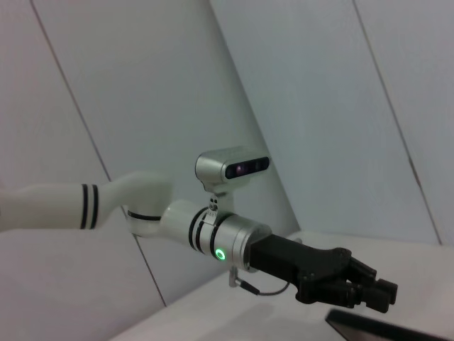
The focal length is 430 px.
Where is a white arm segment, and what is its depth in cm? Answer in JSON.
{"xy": [38, 206], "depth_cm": 56.1}
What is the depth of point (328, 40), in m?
0.775
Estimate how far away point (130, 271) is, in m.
0.947
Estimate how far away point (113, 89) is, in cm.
95.2
